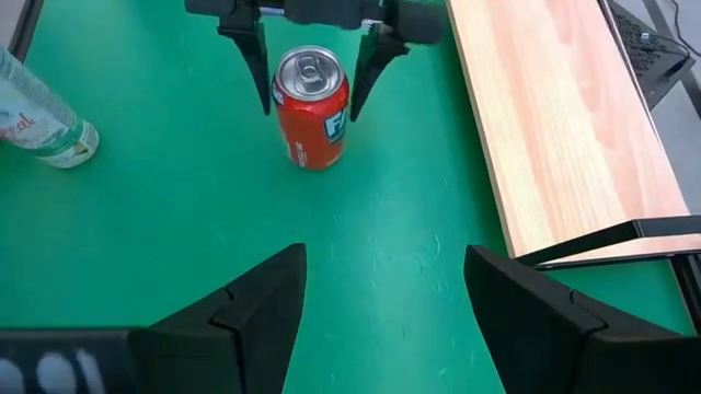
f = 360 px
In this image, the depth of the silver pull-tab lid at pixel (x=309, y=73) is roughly twenty-nine centimetres.
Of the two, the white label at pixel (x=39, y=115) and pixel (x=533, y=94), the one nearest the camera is the white label at pixel (x=39, y=115).
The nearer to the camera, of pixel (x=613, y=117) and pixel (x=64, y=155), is pixel (x=64, y=155).
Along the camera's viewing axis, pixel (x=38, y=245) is thirty-three centimetres out.
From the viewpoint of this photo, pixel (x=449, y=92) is forty-five centimetres away.
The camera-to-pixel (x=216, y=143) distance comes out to thirty-nine centimetres.
